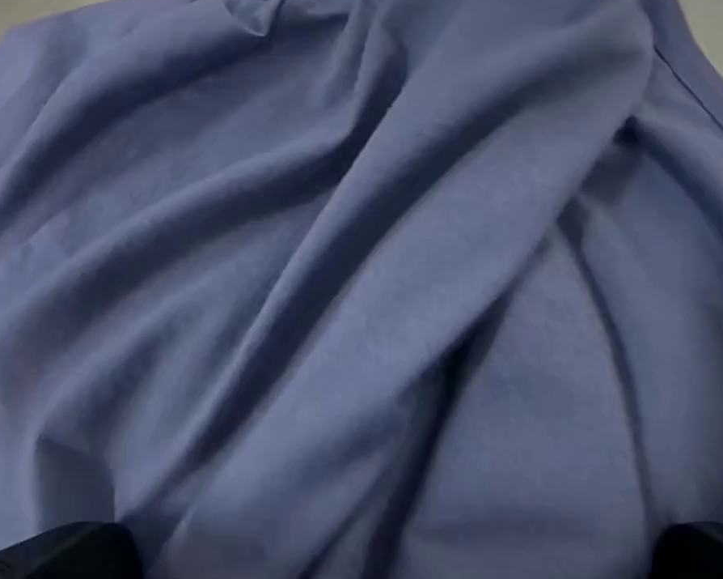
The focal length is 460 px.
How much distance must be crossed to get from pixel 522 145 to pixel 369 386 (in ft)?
0.18

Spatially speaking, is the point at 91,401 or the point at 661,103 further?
the point at 661,103

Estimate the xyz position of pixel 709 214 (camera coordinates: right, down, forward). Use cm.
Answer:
(8.5, -2.0, 9.1)

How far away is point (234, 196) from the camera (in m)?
0.09

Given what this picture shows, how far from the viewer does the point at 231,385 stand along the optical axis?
8.2cm

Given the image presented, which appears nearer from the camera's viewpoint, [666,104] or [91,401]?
[91,401]

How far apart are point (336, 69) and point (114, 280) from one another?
0.239 feet

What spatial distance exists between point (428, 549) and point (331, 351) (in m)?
0.04

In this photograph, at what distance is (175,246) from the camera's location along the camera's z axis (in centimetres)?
9.4

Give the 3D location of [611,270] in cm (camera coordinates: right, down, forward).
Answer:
(5.5, -0.5, 9.2)

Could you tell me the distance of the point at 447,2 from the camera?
98 mm

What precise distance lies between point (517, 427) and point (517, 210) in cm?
4.0

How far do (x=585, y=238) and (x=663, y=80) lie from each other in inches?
2.78

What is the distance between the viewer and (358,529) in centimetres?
7.3

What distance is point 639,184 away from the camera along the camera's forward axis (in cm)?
9.9

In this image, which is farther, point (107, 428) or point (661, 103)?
point (661, 103)

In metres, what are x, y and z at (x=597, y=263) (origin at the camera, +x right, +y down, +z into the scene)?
(0.052, -0.006, 0.093)

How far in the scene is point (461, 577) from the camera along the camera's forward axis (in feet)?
0.23

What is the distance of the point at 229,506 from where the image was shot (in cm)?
7.3

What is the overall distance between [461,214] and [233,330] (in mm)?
49

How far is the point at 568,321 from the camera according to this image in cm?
8.4
